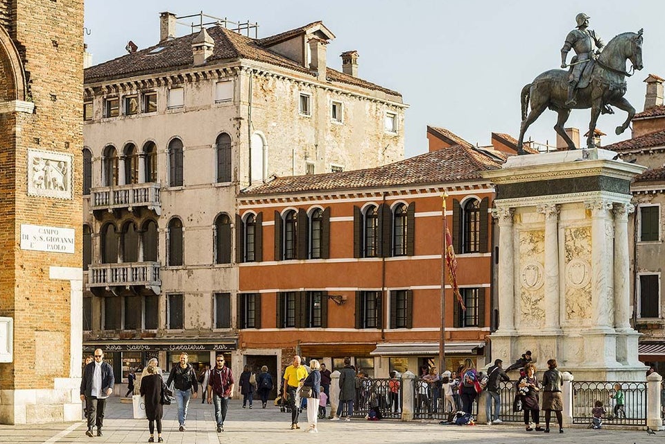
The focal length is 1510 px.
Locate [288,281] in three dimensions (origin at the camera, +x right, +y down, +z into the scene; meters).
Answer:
(-1.56, 2.09, 53.15)

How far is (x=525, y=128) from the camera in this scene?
3266 cm

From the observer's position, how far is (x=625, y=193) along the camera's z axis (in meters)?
31.1

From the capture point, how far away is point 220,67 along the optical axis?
178 ft

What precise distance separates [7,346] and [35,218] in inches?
102

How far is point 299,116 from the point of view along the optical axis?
56.8 metres

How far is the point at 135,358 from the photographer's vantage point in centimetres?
5567

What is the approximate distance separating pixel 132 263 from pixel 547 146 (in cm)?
1977

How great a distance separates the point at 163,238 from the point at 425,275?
1085cm

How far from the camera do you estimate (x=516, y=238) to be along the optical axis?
31705 millimetres

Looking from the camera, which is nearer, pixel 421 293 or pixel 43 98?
pixel 43 98

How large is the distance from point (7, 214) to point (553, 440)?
11279 millimetres

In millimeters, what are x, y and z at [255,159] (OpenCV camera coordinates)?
(-2787, -2247, 54596)

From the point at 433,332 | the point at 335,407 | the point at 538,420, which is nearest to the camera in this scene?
the point at 538,420

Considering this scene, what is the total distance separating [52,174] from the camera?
2969 centimetres

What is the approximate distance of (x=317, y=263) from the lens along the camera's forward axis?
172ft

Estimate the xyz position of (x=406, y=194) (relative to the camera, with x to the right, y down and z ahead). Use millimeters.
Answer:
(2483, -917, 50472)

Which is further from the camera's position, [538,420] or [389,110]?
[389,110]

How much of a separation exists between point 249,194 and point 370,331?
6852mm

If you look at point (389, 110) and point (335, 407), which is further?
point (389, 110)

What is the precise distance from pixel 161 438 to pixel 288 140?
1248 inches

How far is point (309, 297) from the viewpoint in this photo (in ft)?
173

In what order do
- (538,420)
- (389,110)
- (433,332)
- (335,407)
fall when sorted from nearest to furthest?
(538,420) → (335,407) → (433,332) → (389,110)
